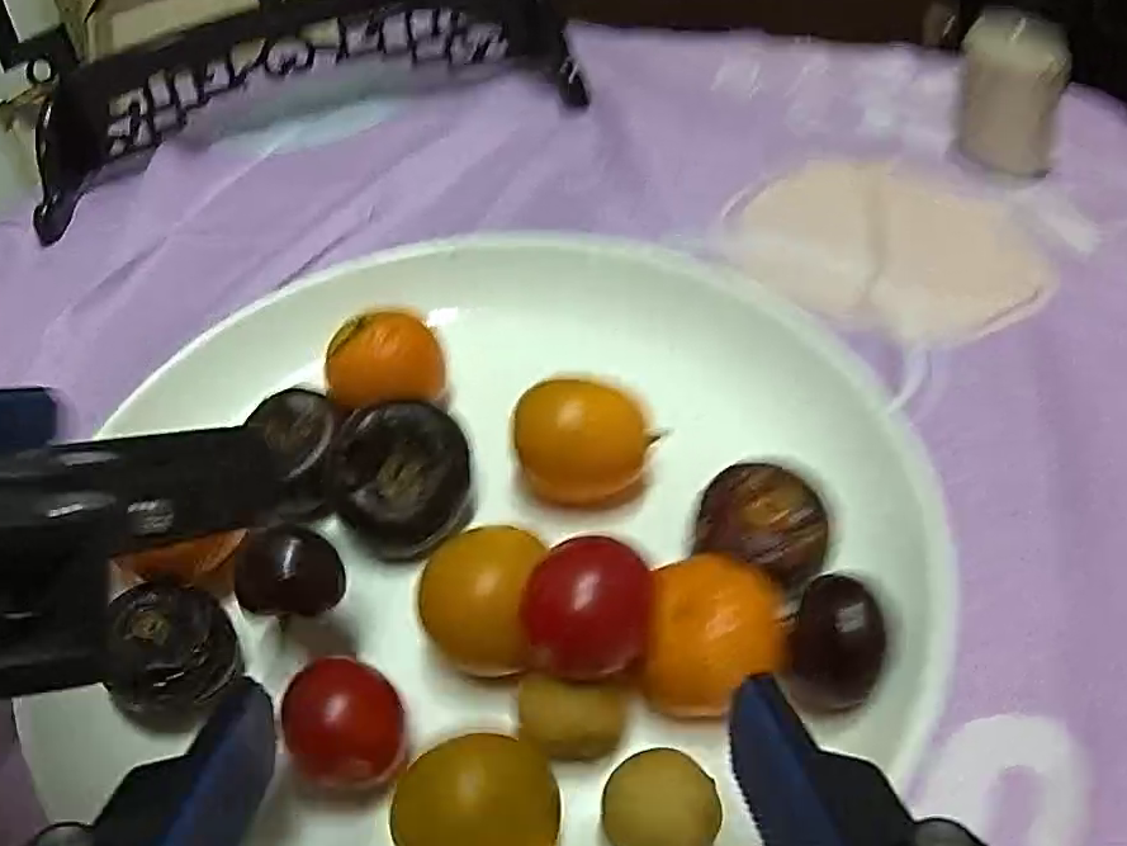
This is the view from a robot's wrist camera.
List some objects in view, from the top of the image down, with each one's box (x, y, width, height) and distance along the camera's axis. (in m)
1. white candle: [957, 9, 114, 169]; 0.310 m
2. yellow tomato: [512, 378, 143, 129]; 0.211 m
3. black dried fruit: [328, 401, 145, 160]; 0.214 m
4. black dried fruit: [693, 462, 137, 137]; 0.192 m
5. yellow tomato: [416, 526, 132, 151]; 0.178 m
6. red cherry tomato: [520, 537, 133, 144]; 0.156 m
7. dark purple grape: [789, 575, 100, 137]; 0.159 m
8. dark purple grape: [104, 580, 138, 151]; 0.185 m
9. red cherry tomato: [280, 658, 124, 131]; 0.163 m
10. green olive: [517, 674, 113, 87]; 0.165 m

